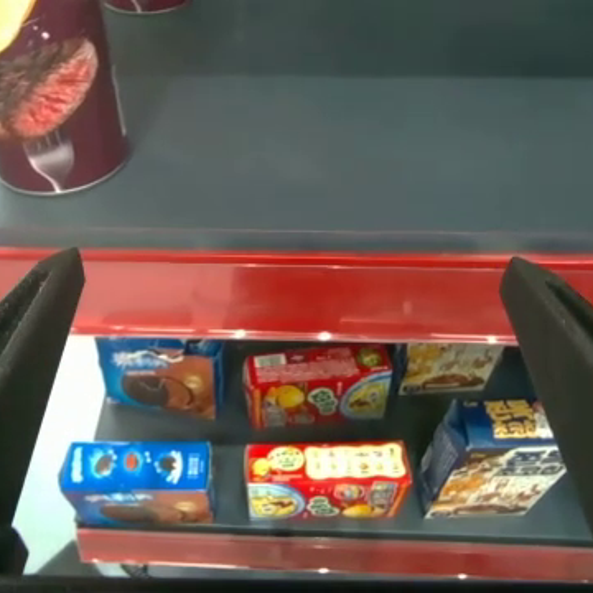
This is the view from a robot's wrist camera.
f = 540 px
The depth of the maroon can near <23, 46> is 19.4cm.
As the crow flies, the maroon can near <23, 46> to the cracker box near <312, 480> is 40.7cm.
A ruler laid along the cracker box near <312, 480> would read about 14.7cm.
